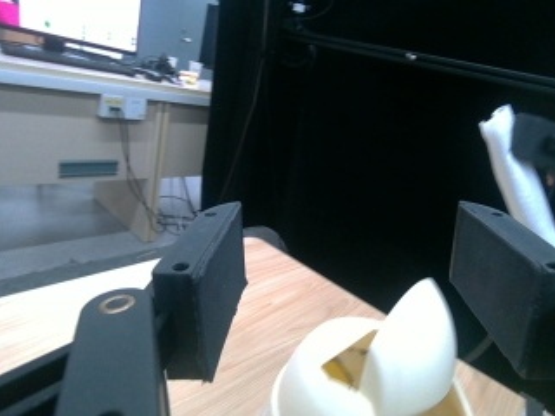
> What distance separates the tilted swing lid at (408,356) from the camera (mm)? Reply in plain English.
The tilted swing lid at (408,356) appears at a camera distance of 184 mm.
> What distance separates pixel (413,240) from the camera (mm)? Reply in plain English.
Pixel (413,240) appears at a camera distance of 1280 mm.
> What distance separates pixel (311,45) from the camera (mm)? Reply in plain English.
Pixel (311,45) appears at a camera distance of 1457 mm.
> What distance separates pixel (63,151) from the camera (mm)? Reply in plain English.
Pixel (63,151) appears at a camera distance of 1431 mm.
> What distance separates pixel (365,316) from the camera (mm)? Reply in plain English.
Pixel (365,316) appears at a camera distance of 578 mm.
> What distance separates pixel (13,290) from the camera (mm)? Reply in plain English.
Pixel (13,290) appears at a camera distance of 1339 mm.
